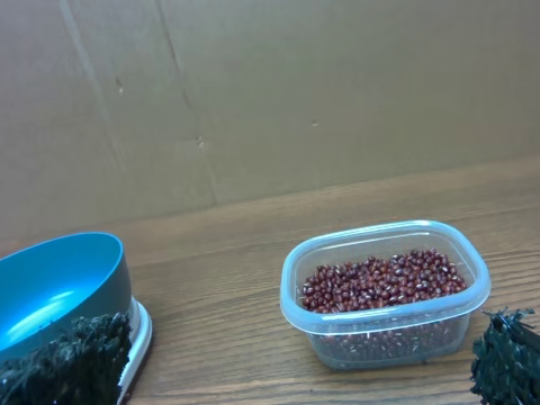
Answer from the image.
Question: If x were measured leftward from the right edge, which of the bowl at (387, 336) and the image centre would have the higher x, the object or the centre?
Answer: The centre.

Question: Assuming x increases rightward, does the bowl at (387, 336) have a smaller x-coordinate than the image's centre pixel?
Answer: No.

